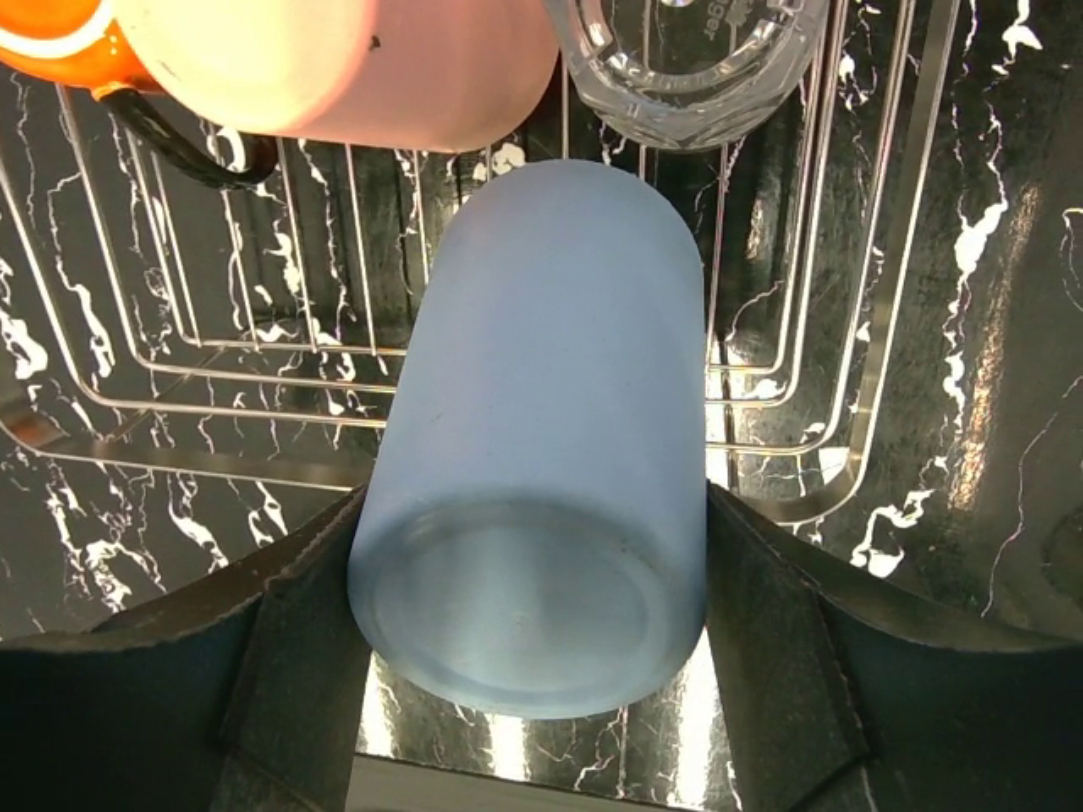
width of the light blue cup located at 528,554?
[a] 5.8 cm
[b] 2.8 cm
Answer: a
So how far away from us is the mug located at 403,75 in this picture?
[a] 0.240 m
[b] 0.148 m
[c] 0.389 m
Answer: b
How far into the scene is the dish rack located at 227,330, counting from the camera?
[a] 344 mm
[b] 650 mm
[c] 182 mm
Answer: a
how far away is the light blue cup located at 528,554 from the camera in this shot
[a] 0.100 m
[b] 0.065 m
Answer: a
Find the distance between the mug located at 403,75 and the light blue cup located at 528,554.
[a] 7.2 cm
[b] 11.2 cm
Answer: b
